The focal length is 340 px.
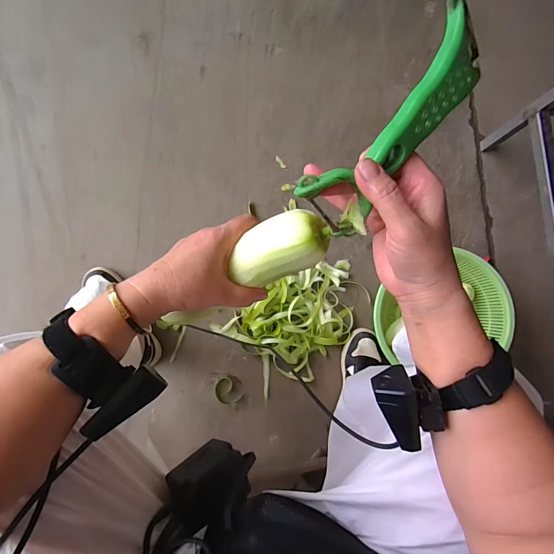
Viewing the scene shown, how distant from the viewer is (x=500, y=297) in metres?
0.712

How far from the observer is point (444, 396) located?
0.269 m

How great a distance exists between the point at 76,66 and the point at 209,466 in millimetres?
893

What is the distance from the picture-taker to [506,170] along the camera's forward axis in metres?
0.851

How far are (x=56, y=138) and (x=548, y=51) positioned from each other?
3.955ft

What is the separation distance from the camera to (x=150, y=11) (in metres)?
0.835

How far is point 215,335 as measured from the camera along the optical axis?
2.501ft

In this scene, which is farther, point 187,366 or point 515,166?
point 515,166

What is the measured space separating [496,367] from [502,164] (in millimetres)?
798

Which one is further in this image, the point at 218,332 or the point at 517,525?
the point at 218,332

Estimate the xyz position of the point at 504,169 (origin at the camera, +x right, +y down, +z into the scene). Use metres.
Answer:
(0.563, -0.265, 0.854)

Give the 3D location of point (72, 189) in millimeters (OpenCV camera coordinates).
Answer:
(-454, -194, 761)

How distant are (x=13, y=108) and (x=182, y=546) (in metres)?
0.928

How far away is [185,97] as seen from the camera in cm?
82.1

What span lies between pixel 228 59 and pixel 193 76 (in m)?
0.095

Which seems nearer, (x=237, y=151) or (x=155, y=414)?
(x=155, y=414)

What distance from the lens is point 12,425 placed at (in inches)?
8.94

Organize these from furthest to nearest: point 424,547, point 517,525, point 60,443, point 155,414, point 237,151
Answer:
point 237,151
point 155,414
point 424,547
point 60,443
point 517,525

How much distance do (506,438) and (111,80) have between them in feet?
3.183

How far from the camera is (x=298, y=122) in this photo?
2.730 feet

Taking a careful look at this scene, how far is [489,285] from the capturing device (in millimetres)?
725

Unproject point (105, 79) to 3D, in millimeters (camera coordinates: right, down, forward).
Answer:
(-395, -453, 800)

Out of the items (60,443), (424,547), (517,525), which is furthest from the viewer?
(424,547)
